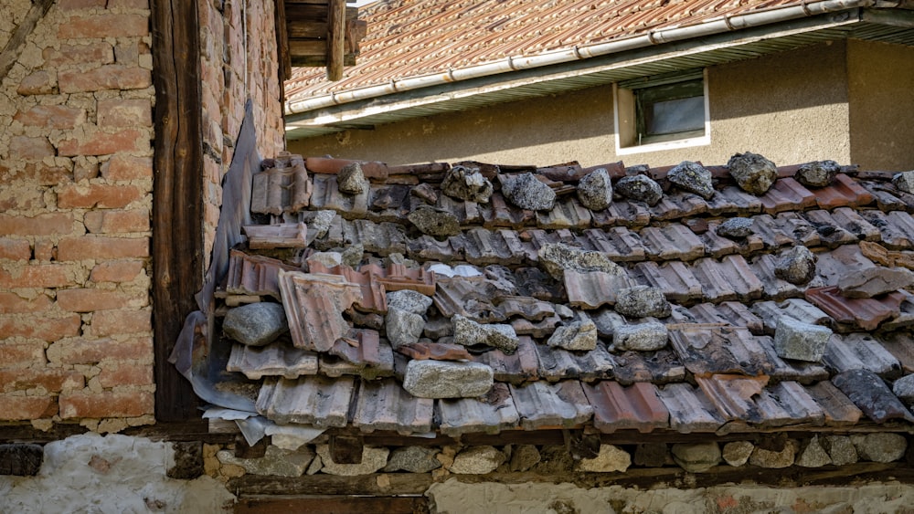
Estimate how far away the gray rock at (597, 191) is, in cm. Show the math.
Endpoints: (597, 167), (597, 211)
Actual span ≈ 23.4 cm
Span in the image = 211 − 167 = 44 px
Focal length ≈ 800 px
Distance from the camera = focal length × actual span / span in the image = 800 × 23.4 / 44 = 425.5 cm
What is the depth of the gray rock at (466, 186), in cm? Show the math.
Endpoints: (441, 183), (493, 190)
Actual span ≈ 28.1 cm
Span in the image = √((493 − 441)² + (190 − 183)²) = 52 px
Distance from the camera = focal length × actual span / span in the image = 800 × 28.1 / 52 = 432.3 cm
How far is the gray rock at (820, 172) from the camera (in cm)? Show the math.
Endpoints: (794, 176), (840, 171)
Actual span ≈ 25.8 cm
Span in the image = √((840 − 794)² + (176 − 171)²) = 46 px
Distance from the camera = focal length × actual span / span in the image = 800 × 25.8 / 46 = 448.7 cm
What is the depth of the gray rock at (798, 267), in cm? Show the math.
Endpoints: (774, 266), (816, 265)
Actual span ≈ 20.3 cm
Span in the image = √((816 − 774)² + (266 − 265)²) = 42 px
Distance from the camera = focal length × actual span / span in the image = 800 × 20.3 / 42 = 386.7 cm
